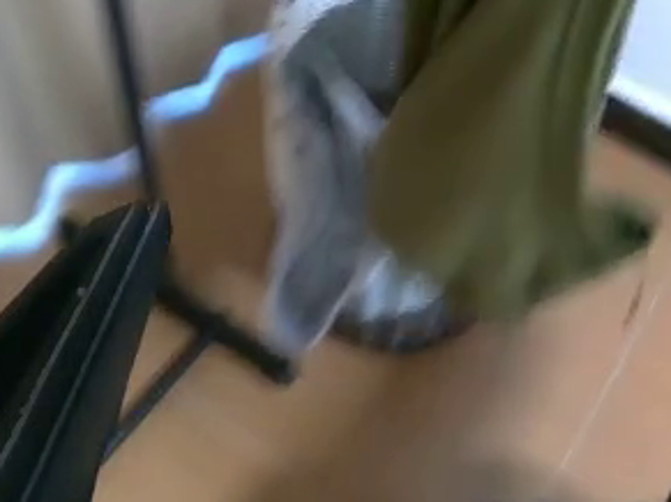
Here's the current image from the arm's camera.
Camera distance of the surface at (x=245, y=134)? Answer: The surface at (x=245, y=134) appears at a camera distance of 48.8 inches.
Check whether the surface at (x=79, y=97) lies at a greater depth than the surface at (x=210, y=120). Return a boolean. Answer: False
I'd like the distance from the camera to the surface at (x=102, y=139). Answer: Along the camera's viewing axis, the surface at (x=102, y=139) is 43.8 inches out.
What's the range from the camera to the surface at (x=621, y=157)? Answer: Seen from the camera, the surface at (x=621, y=157) lies at a depth of 51.2 inches.
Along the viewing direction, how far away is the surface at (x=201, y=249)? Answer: From the viewpoint of this photo, the surface at (x=201, y=249) is 43.5 inches away.
